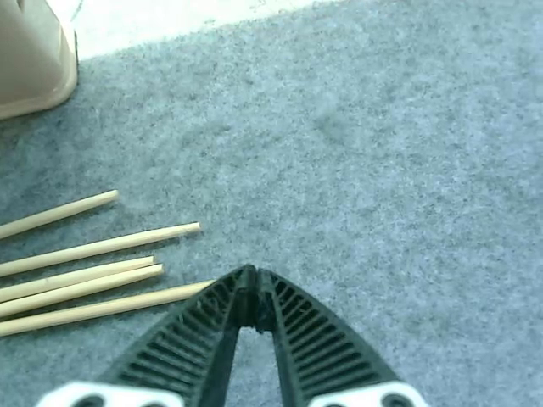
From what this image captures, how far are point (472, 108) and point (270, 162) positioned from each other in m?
0.109

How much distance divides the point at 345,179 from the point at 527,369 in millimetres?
106

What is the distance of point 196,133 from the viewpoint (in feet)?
0.658

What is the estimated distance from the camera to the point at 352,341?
0.090 m

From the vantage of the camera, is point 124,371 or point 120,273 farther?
point 120,273

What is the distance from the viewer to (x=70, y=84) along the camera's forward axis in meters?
0.213

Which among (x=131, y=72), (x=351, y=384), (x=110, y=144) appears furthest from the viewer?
(x=131, y=72)

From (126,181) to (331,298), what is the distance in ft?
0.373

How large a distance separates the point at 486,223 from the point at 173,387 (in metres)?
0.152

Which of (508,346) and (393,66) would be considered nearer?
(508,346)

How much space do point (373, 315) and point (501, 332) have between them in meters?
0.050

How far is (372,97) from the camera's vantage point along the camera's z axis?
0.675ft

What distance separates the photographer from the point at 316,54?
220mm

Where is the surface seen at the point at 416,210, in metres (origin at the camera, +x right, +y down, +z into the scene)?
(0.062, 0.003, 0.177)

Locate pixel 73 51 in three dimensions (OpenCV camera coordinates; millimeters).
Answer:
(-122, -89, 224)

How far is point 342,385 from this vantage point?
0.260 ft

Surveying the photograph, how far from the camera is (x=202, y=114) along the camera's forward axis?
205 millimetres

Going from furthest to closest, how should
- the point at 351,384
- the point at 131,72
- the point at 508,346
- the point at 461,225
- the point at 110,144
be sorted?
the point at 131,72
the point at 110,144
the point at 461,225
the point at 508,346
the point at 351,384

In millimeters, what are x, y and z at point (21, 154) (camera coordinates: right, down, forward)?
(-135, -25, 199)

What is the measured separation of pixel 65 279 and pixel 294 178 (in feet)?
0.365

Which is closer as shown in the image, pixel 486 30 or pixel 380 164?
pixel 380 164

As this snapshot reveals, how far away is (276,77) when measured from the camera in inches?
8.42

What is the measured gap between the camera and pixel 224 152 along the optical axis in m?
0.195
